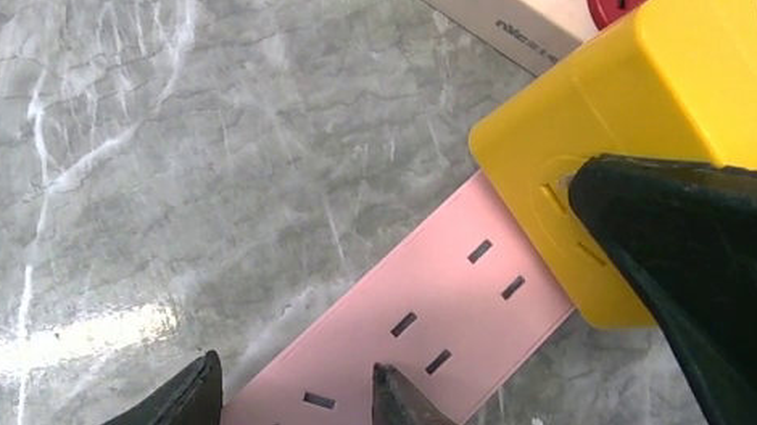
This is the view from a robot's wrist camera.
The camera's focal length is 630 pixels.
Suppose the camera faces due south. Is the yellow plug on the west or east side of the pink power strip?
=> west
Suppose the picture is reflected across a vertical line. Would the yellow plug then sit to the right or left of the pink power strip?
=> left
If the photo is revealed on screen with an upward wipe, which of the yellow plug or the pink power strip shows up first?
=> the pink power strip
Treating the picture as a map oriented with south at the top, which is further south: the yellow plug or the pink power strip?
=> the yellow plug
Would a camera move just long enough to touch the pink power strip be too short to touch the yellow plug?
=> no
